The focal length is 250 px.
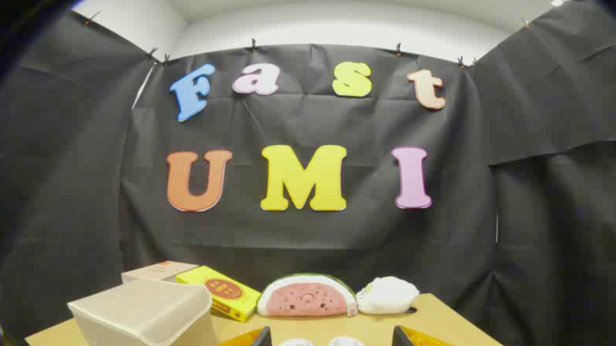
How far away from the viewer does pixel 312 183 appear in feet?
3.47

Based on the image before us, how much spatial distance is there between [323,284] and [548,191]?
0.93 meters

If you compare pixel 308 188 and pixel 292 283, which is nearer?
pixel 292 283

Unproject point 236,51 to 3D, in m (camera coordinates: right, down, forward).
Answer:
(-0.436, -0.841, 1.262)

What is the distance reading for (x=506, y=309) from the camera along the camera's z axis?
2.164 ft

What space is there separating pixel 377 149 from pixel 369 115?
0.639 ft

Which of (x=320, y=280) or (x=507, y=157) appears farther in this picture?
(x=507, y=157)

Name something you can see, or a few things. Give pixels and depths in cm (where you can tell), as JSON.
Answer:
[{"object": "yellow box", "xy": [220, 293], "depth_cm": 65.0}, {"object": "small box", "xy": [156, 271], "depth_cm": 70.9}, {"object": "storage box", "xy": [145, 320]}]

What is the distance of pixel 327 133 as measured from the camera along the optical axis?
110.2 cm

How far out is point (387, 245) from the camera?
3.188 feet

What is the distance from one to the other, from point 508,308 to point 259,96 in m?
1.61

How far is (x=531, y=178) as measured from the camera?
0.71 m

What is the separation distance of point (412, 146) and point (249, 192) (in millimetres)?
751

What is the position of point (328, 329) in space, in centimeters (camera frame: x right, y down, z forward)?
(4.4, 47.9, 55.2)

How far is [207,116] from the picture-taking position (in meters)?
1.17

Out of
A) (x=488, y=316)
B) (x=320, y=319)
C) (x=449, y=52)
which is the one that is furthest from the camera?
(x=449, y=52)

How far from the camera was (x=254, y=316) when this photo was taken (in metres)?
0.63

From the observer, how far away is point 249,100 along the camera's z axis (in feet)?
3.84
